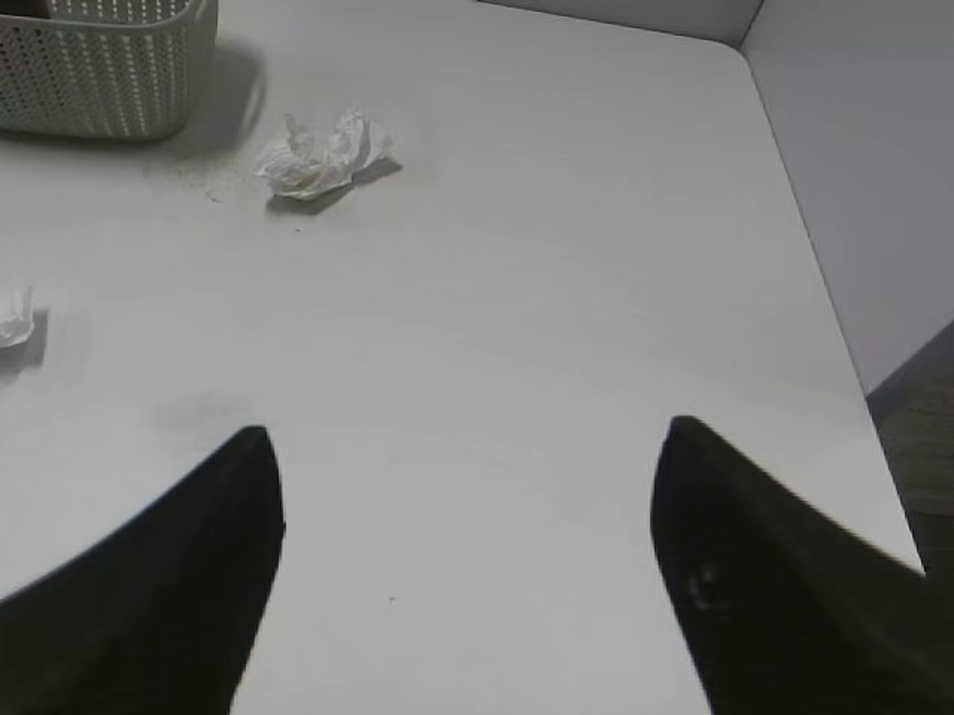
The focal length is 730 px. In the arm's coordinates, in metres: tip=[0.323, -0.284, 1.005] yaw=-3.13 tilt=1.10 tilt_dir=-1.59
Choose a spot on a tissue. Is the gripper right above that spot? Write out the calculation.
Tissue: pixel (300, 172)
Going straight down, the gripper lands: below the picture
Offset right in the picture ≈ -0.087 m
Offset up in the picture ≈ 0.304 m
Picture right, in the arm's axes = (cos(yaw), sin(yaw)) = (cos(-3.13), sin(-3.13)) = (-1.000, -0.012)
Picture up, in the arm's axes = (-sin(yaw), cos(yaw)) = (0.012, -1.000)
Move = offset right × picture right + offset up × picture up = -0.087 × (-1.000, -0.012) + 0.304 × (0.012, -1.000) = (0.091, -0.303) m
Target = tip + move = (0.323, -0.284) + (0.091, -0.303) = (0.414, -0.587) m
Length of the move = √(0.091² + (-0.303)²) = 0.316 m
Lined up (within 0.02 m)? 0.316 ≥ 0.02, so no
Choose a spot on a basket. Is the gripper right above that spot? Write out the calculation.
Basket: pixel (114, 67)
Going straight down, the gripper lands: below the picture
Offset right in the picture ≈ -0.190 m
Offset up in the picture ≈ 0.329 m
Picture right, in the arm's axes = (cos(yaw), sin(yaw)) = (cos(-3.13), sin(-3.13)) = (-1.000, -0.012)
Picture up, in the arm's axes = (-sin(yaw), cos(yaw)) = (0.012, -1.000)
Move = offset right × picture right + offset up × picture up = -0.190 × (-1.000, -0.012) + 0.329 × (0.012, -1.000) = (0.194, -0.327) m
Target = tip + move = (0.323, -0.284) + (0.194, -0.327) = (0.517, -0.611) m
Length of the move = √(0.194² + (-0.327)²) = 0.380 m
Lined up (within 0.02 m)? 0.380 ≥ 0.02, so no
